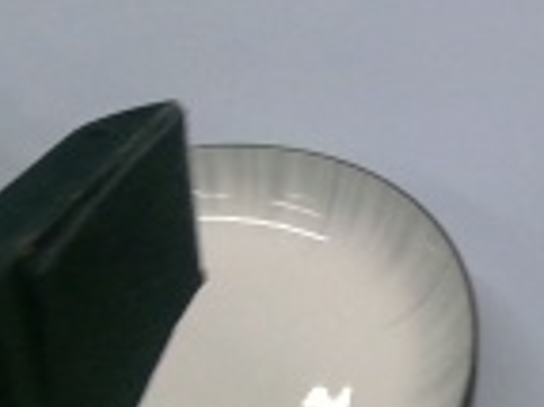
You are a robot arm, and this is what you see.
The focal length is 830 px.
The surface at (x=450, y=298) sits 9.2 inches from the camera.
The camera sees the surface at (x=55, y=340) at a depth of 2.9 inches.
The range from the camera to the surface at (x=89, y=203) is 3.1 inches.
The Euclidean distance from the surface at (x=55, y=340) to the surface at (x=89, y=203) measures 0.5 inches.
The distance from the camera to the surface at (x=93, y=96) comes out to 16.9 inches.
When the surface at (x=431, y=401) and the surface at (x=477, y=169) are compared by distance to the camera, the closer is the surface at (x=431, y=401).
The distance from the camera to the surface at (x=24, y=214) is 3.0 inches.
The distance from the surface at (x=450, y=298) to the surface at (x=24, y=214) is 6.8 inches.
